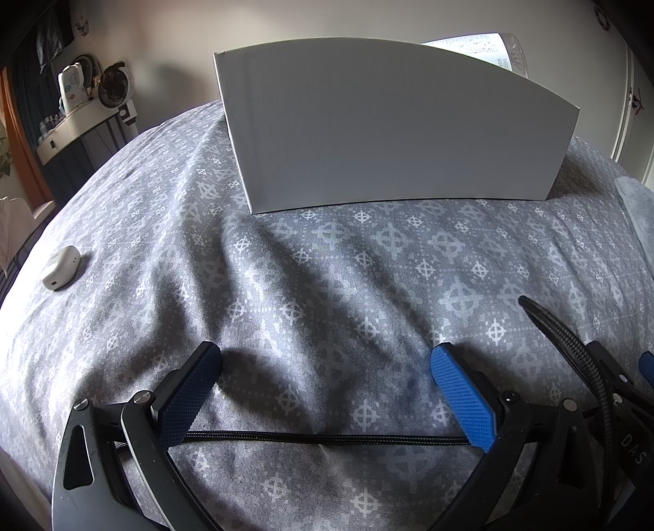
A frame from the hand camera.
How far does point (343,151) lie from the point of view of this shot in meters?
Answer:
That's 0.130m.
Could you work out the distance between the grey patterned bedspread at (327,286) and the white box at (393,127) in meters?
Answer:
Estimated: 0.097m.
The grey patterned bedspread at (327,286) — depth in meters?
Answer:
Roughly 0.125m from the viewpoint.
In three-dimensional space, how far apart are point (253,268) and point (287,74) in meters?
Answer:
0.105m or so.
